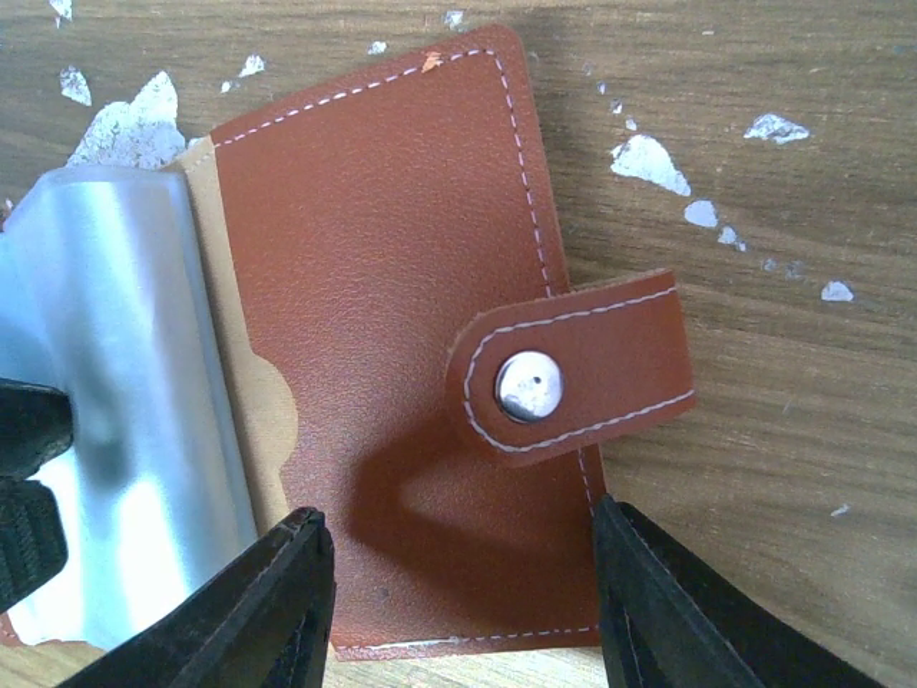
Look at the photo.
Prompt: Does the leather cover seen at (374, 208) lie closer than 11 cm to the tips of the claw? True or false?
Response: true

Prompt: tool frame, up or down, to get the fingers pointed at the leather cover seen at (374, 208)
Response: up

